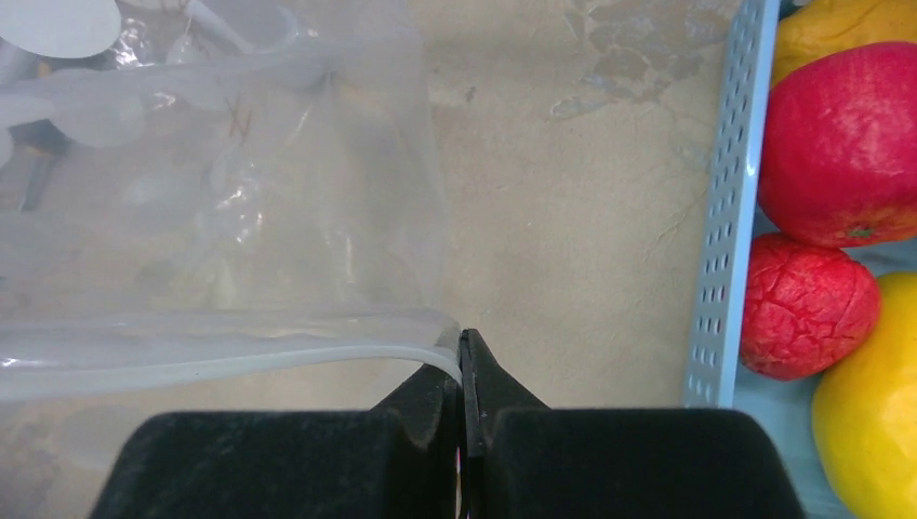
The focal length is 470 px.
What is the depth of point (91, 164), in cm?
32.6
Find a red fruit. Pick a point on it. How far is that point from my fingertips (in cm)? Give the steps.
Where the fingertips would meet: at (461, 349), depth ~ 14.8 cm
Red fruit: at (813, 302), depth ~ 19.8 cm
Ahead = object depth - fingertip depth = 19.8 - 14.8 = 5.0 cm
Right of the fingertips ~ 14.9 cm
Down from the fingertips ~ -1.1 cm
Distance = sqrt(ahead**2 + right**2 + down**2) = sqrt(5.0**2 + 14.9**2 + (-1.1)**2) = 15.8 cm
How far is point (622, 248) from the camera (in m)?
0.275
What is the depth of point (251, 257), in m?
0.309
